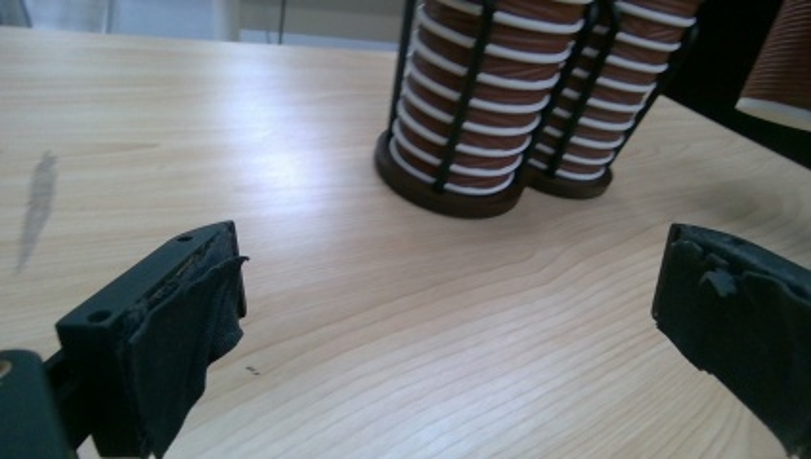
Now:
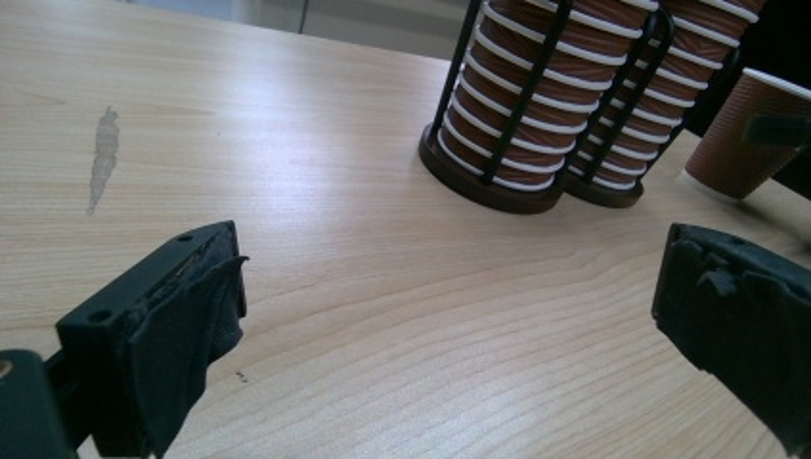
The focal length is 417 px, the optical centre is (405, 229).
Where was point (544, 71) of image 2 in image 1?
[477, 77]
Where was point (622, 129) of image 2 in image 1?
[580, 119]
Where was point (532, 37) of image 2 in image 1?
[462, 43]
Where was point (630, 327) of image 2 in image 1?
[586, 332]
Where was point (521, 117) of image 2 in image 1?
[462, 125]
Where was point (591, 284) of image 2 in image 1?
[549, 288]
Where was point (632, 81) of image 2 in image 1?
[584, 70]
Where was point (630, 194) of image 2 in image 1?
[597, 183]
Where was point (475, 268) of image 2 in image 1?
[423, 285]
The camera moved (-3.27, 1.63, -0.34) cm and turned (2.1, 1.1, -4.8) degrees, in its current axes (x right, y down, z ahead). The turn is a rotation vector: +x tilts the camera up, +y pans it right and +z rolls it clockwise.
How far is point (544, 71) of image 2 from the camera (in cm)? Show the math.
Match in image 1: (477, 77)
Lens distortion: small
Corrected for the turn = (477, 77) rotated by (-2.1, -1.1, 4.8) degrees = (480, 101)
Shift in x = 480 − 544 = -64 px
Pixels from centre = 480 − 405 = 75 px
Depth = (focal length × move right − pixels from centre × move ahead) / shift = (417 × (-3.27) − 75 × (-0.34)) / (-64) = (-1363.59 − (-25.5)) / (-64) = -1338.09 / (-64) = 20.9 cm
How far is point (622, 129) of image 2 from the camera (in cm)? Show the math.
Match in image 1: (580, 119)
Lens distortion: small
Corrected for the turn = (580, 119) rotated by (-2.1, -1.1, 4.8) degrees = (577, 150)
Shift in x = 577 − 622 = -45 px
Pixels from centre = 577 − 405 = 172 px
Depth = (focal length × move right − pixels from centre × move ahead) / shift = (417 × (-3.27) − 172 × (-0.34)) / (-45) = (-1363.59 − (-58.48)) / (-45) = -1305.11 / (-45) = 29.0 cm
